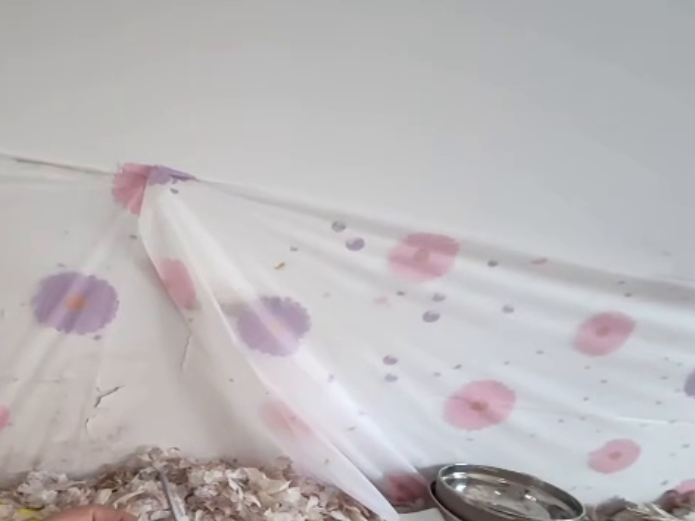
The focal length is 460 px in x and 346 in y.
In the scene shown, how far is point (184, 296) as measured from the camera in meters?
0.477

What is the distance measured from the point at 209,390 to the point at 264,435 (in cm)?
11.2

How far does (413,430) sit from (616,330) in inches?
11.82

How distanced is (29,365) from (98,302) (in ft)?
0.425

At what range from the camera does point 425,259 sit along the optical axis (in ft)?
1.918

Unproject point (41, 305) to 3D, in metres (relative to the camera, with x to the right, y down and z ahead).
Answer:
(-0.318, 0.054, 0.425)

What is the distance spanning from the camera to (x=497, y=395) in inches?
25.74

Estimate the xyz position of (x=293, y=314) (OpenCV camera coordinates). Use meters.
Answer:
(-0.059, 0.080, 0.531)

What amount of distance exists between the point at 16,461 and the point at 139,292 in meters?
0.330

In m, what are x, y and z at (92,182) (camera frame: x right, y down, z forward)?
(-0.249, -0.109, 0.440)

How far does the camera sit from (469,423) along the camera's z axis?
64.5 cm

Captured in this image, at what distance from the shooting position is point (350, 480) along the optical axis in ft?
1.608

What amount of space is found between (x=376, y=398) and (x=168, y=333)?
289 millimetres

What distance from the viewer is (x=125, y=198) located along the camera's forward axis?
1.480 feet

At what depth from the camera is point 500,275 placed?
625 millimetres

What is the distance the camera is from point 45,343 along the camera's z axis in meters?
0.432

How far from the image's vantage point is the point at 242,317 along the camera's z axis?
0.501m
